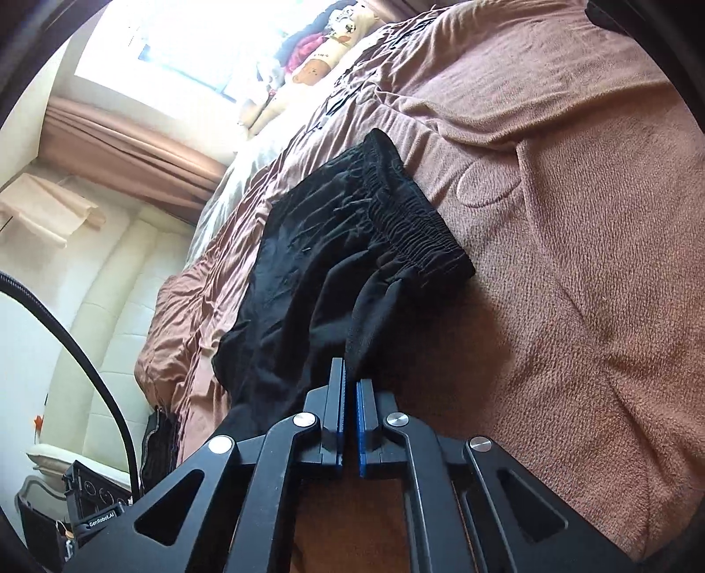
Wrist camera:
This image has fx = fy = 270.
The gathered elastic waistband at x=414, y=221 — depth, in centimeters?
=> 18.6 centimeters
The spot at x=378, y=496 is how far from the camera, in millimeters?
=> 124 millimeters
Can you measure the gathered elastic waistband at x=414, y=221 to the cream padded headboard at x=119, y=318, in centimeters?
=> 163.3 centimeters
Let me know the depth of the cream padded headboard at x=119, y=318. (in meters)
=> 1.142 meters
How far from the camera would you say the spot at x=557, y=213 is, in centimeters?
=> 11.1 centimeters
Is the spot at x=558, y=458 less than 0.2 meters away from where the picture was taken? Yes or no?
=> Yes
